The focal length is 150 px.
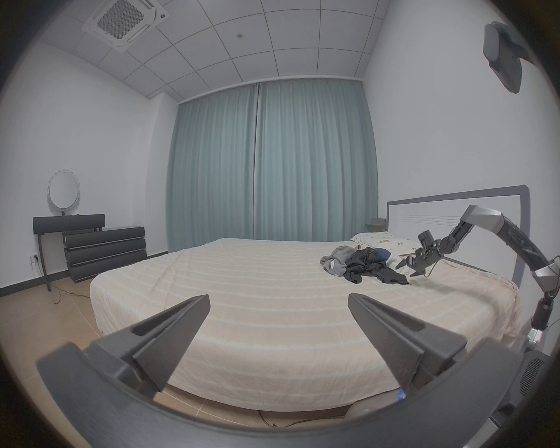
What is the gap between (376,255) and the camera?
2.500 ft

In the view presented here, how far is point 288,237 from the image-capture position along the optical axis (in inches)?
77.88

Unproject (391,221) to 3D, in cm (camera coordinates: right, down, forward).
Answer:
(123.3, -2.0, 142.5)

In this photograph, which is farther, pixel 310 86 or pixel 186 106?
pixel 186 106

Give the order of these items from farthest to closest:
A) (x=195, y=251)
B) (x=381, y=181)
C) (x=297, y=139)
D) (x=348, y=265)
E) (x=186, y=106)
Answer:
(x=186, y=106) > (x=297, y=139) > (x=381, y=181) > (x=195, y=251) > (x=348, y=265)

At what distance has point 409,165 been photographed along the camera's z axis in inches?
43.29

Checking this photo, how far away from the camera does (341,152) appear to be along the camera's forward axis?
1.828 meters

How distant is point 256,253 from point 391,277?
2.892 ft

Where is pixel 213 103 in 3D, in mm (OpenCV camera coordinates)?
(-1128, -2054, 2044)

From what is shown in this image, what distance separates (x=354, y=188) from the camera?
1840mm

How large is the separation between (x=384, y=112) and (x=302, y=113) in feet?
3.633

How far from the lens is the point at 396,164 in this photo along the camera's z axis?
1.311 meters

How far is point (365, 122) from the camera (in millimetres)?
1737

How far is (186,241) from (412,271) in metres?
2.733

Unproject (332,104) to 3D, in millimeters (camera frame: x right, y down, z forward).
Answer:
(791, -1739, 1786)

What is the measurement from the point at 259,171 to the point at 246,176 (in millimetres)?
191

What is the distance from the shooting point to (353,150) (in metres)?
1.803

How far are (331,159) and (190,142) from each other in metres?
2.264

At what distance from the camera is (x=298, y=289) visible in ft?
1.879

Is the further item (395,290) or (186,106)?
(186,106)

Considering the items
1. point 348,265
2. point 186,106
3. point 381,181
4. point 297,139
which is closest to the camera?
point 348,265

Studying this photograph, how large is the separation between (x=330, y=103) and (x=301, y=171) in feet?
3.849
